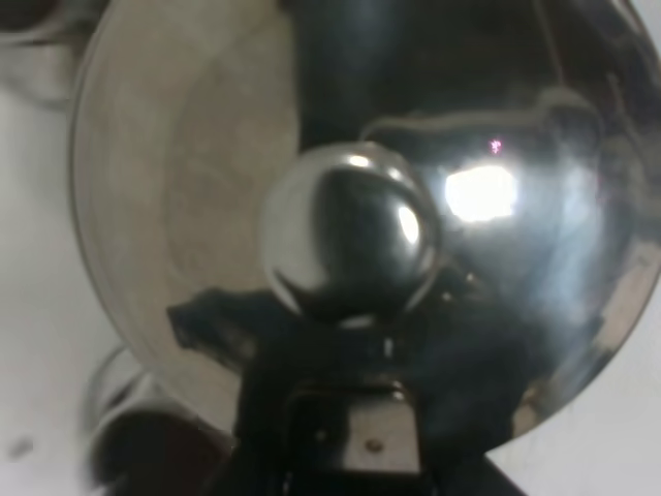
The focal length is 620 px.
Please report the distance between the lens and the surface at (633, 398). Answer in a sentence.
That's 233 mm.
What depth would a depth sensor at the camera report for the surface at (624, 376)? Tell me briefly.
Roughly 232 mm from the viewpoint.
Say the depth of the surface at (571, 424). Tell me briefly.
238 mm or so.
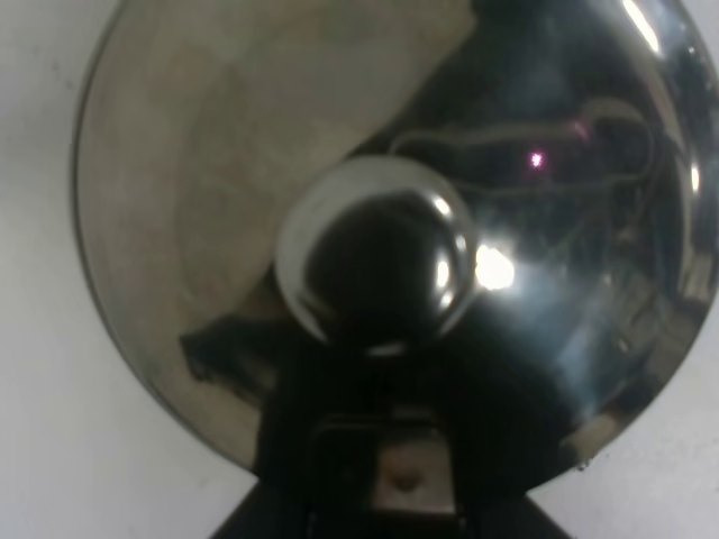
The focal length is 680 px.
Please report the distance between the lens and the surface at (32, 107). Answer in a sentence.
That's 186 mm.
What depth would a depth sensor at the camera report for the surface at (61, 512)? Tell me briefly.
Roughly 204 mm from the viewpoint.
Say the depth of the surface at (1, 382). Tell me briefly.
200 mm or so.
